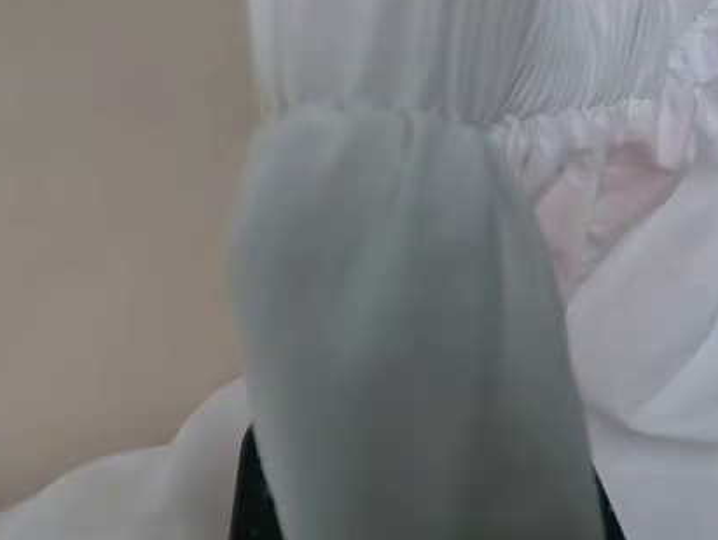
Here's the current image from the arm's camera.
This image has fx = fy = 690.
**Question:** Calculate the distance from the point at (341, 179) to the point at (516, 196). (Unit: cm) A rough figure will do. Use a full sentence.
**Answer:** The distance of the point at (341, 179) from the point at (516, 196) is about 3 cm.

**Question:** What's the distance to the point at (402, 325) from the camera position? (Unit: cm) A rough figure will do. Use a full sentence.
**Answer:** The depth of the point at (402, 325) is 9 cm.

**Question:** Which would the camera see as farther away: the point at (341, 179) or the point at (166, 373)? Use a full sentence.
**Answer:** Given the point at (341, 179) and the point at (166, 373), the farther one from the lens is the point at (166, 373).

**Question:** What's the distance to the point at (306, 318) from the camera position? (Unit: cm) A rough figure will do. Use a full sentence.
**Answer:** The estimated depth of the point at (306, 318) from the camera is 9 cm.

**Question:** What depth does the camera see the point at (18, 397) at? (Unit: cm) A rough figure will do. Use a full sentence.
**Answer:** By my estimate, the point at (18, 397) is 19 cm from the camera.

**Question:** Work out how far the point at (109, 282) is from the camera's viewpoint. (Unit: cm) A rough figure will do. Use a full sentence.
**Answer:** The point at (109, 282) has a depth from the camera of 21 cm.

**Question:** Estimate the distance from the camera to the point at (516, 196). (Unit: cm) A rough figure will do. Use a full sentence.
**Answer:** The camera depth at the point at (516, 196) is 11 cm.

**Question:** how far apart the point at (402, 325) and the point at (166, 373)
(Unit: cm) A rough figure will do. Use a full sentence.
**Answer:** Between the point at (402, 325) and the point at (166, 373), the distance is 12 cm.

